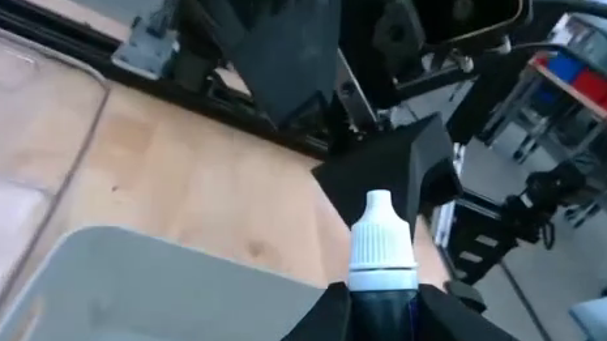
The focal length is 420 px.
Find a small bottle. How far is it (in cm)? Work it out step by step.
Location: (383, 264)
Endpoints: (351, 296), (416, 293)
Size in pixels = sqrt((416 - 351)^2 + (296 - 293)^2) = 65 px
Physical size: about 1.5 cm
Depth = focal length * physical size / size in pixels = 420 * 1.5 / 65 = 9.7 cm
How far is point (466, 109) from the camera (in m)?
0.58
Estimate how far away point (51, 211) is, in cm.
31.2
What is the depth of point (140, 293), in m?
0.25
